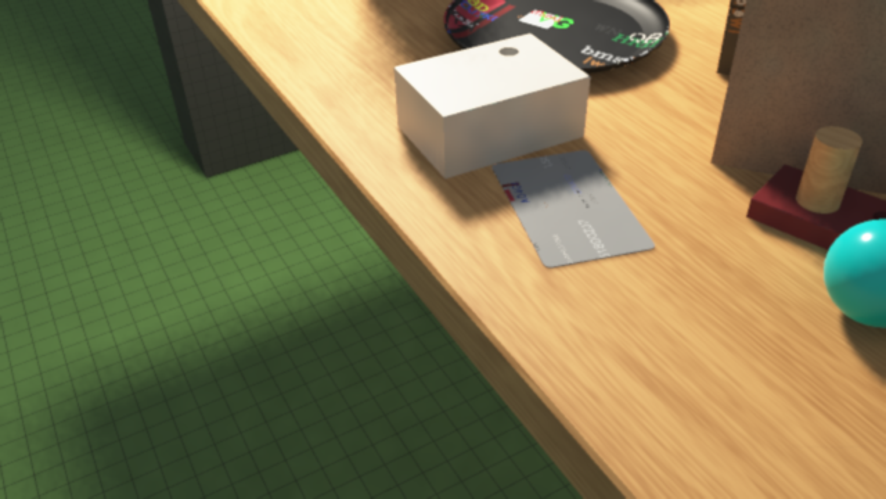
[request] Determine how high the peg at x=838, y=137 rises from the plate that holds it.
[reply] 34 mm
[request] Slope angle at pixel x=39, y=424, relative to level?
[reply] 0°
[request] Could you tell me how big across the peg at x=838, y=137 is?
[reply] 19 mm
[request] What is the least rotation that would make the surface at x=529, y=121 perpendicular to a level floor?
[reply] 0°
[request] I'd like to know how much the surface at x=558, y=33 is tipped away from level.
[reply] 0°
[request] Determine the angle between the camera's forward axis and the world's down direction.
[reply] 51°
